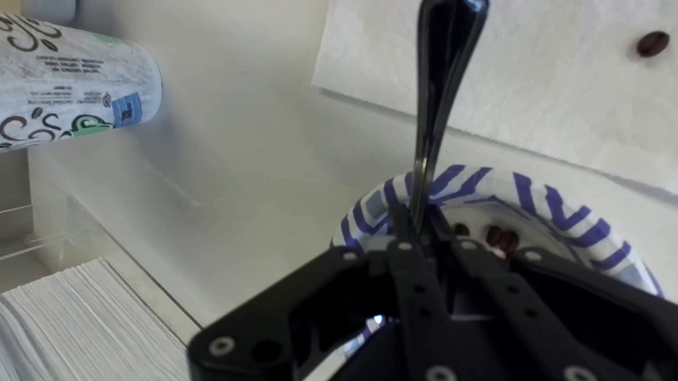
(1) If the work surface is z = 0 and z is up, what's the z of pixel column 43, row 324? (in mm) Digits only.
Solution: 75
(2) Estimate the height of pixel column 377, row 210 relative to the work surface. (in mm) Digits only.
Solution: 36
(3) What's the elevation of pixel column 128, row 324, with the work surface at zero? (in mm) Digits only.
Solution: 29
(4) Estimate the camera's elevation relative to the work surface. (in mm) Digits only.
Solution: 193
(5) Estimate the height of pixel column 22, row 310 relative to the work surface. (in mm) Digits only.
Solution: 80
